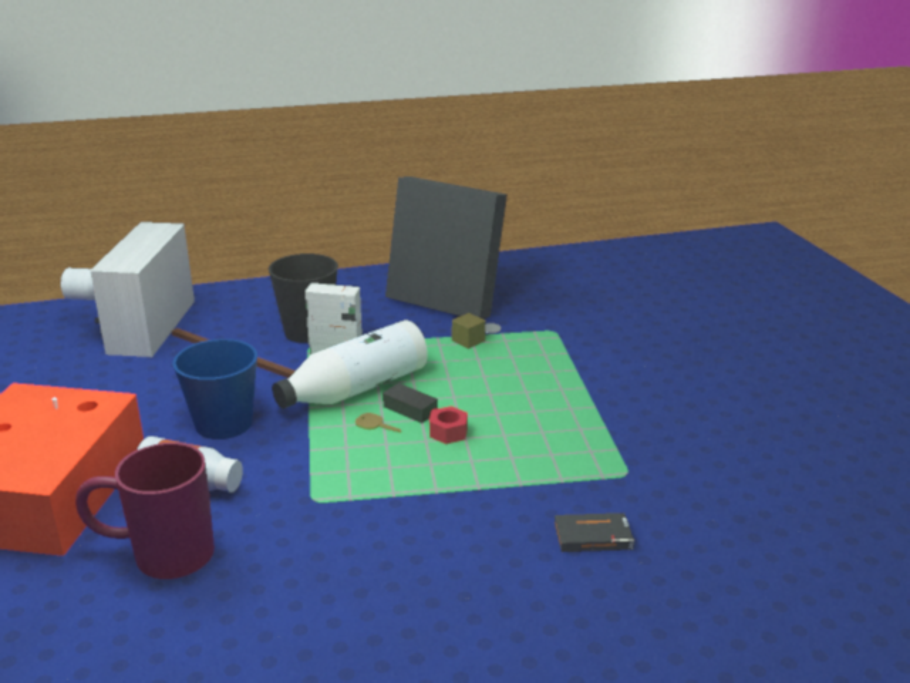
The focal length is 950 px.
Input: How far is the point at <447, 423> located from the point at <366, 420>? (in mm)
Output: ~95 millimetres
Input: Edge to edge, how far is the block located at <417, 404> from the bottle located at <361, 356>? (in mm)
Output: ~17 millimetres
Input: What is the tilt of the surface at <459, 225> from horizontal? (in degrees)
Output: ~75 deg
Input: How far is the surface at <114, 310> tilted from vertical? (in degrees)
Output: ~0 deg
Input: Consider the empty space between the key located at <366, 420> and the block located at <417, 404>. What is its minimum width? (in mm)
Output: ~18 millimetres
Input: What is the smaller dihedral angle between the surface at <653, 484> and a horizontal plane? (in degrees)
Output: ~0 deg
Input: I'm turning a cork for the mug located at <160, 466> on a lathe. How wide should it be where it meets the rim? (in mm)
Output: ~68 millimetres
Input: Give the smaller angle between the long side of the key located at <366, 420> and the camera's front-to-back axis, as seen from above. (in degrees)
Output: ~60 deg
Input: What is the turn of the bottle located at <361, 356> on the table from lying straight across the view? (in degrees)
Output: ~40 deg
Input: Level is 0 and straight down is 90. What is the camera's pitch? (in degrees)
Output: ~28 deg
